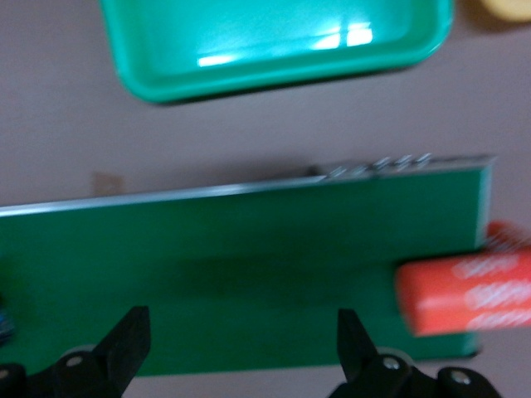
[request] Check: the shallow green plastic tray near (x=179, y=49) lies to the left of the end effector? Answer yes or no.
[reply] Yes
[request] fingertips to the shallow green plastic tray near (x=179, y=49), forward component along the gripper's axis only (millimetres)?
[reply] 120
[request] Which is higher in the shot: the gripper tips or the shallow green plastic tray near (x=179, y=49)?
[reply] The shallow green plastic tray near (x=179, y=49)
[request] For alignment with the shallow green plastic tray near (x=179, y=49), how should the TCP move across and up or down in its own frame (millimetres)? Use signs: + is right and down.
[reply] [-60, -171]
